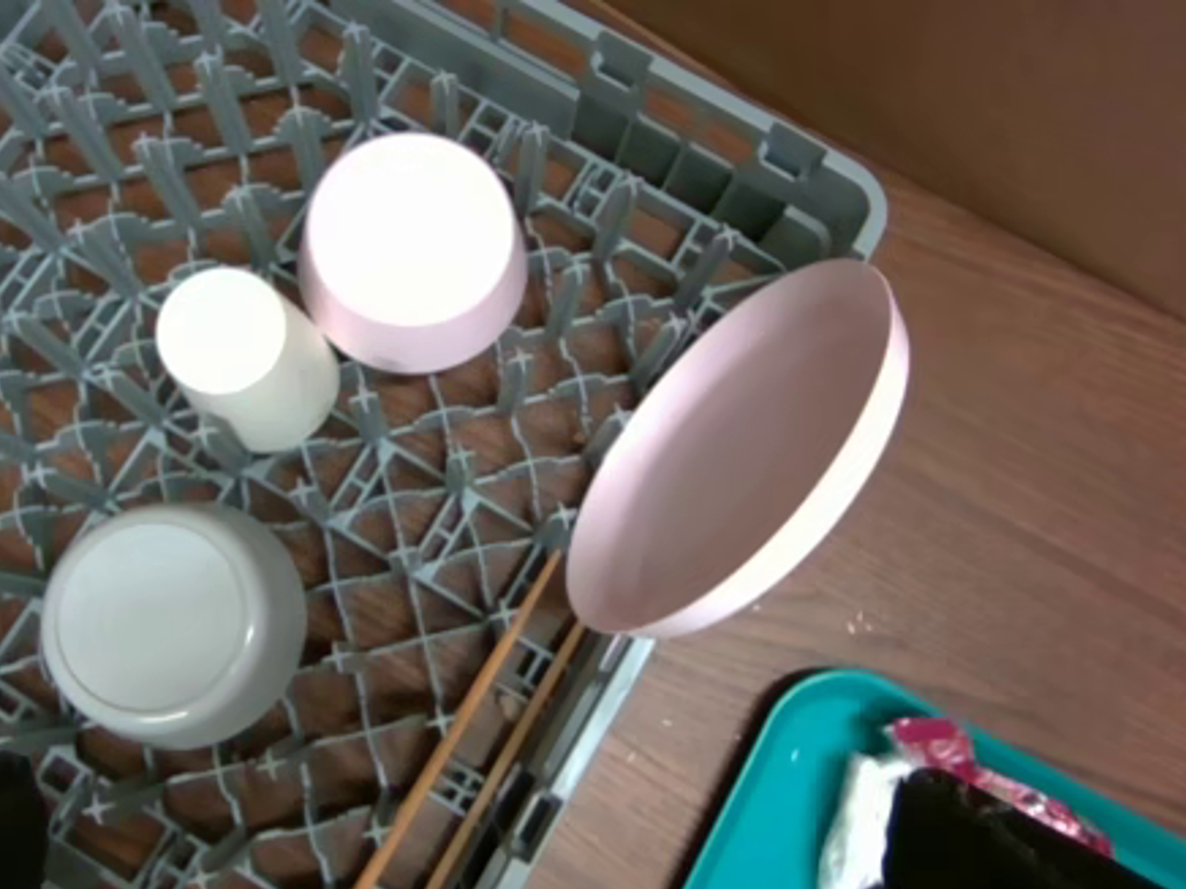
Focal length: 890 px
Horizontally, relative to the white cup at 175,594, is the pink dish at 743,458 left or right in the picture?
right
Direction in the image for moving the pink dish at 743,458 to the white cup? Answer up or down.
down
